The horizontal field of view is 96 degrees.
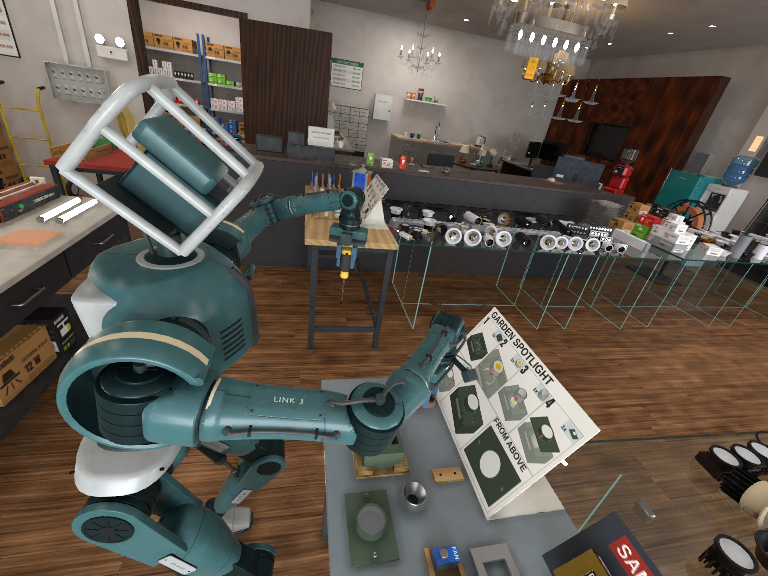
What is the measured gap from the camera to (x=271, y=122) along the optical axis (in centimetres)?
415.3

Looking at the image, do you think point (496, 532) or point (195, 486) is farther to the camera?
point (195, 486)

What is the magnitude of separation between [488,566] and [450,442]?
10.52 inches

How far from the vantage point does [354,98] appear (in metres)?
7.050

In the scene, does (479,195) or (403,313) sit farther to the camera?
(479,195)

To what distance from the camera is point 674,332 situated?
3.287m

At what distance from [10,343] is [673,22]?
7.024 meters

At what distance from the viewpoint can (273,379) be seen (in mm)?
2058

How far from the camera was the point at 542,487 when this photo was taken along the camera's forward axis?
0.809 meters

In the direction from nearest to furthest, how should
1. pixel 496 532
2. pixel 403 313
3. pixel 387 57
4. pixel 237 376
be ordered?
pixel 496 532 → pixel 237 376 → pixel 403 313 → pixel 387 57

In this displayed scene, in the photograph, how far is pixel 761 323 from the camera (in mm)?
3748

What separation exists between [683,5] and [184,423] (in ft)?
19.459

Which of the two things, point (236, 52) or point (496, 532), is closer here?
point (496, 532)

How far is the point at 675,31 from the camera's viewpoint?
15.622ft

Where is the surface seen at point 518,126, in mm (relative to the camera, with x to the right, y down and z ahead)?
(3082, -3700, 7959)

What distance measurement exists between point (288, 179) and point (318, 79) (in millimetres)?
1727

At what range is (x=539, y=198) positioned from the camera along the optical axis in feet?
11.472

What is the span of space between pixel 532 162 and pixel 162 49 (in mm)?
7225

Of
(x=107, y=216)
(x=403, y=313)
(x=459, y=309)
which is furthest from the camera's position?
(x=459, y=309)

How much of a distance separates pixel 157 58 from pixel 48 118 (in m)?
3.199

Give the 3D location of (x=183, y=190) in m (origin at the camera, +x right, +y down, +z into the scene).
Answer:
(-0.269, -0.131, 0.465)

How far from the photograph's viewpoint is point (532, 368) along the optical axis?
80.6 cm

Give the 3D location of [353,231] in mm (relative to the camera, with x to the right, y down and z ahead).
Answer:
(-91, -168, 1034)
